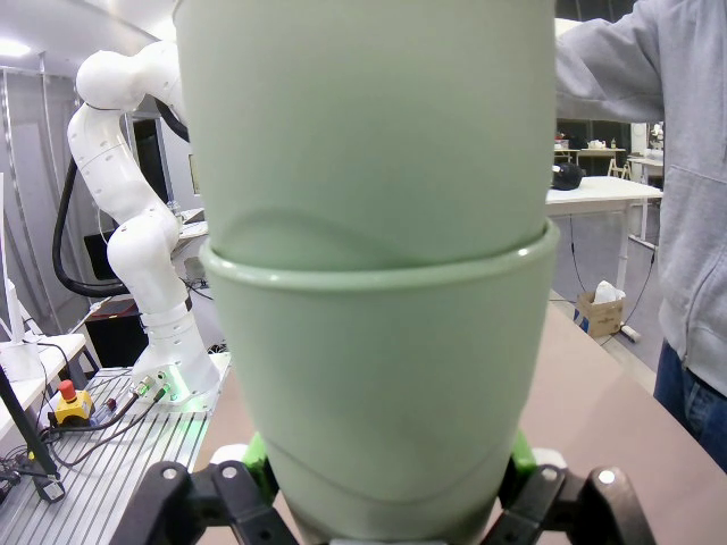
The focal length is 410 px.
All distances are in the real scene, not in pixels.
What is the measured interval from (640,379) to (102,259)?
135.26 inches

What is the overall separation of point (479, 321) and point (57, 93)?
5087mm

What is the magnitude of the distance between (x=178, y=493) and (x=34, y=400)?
958 mm

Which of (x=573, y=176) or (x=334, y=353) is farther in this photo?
(x=573, y=176)

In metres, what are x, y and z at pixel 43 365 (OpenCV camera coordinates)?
(-0.794, 0.199, 0.775)

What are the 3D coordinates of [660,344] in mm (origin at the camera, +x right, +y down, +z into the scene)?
(1845, 372, 2042)

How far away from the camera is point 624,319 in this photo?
2.34 m

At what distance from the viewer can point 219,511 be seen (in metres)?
0.09

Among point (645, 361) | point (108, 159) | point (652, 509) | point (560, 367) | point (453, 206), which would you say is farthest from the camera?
point (645, 361)

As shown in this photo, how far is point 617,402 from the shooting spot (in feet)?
1.45

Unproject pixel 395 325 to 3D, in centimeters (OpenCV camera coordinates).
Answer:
(0.5, 0.6, 6.0)

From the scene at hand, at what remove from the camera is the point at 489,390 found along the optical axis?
0.07 m

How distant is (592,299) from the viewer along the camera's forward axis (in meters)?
2.27

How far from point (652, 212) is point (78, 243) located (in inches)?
292.17

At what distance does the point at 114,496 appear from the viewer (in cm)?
54.8

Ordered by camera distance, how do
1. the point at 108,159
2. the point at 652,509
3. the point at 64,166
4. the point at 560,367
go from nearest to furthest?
the point at 652,509 → the point at 560,367 → the point at 108,159 → the point at 64,166

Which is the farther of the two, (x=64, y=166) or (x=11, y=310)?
(x=64, y=166)

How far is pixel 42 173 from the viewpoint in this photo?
3066mm

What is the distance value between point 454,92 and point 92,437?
0.95 meters

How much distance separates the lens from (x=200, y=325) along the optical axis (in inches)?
95.28

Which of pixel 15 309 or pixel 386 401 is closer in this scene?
pixel 386 401

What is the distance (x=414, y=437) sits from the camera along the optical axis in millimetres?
70
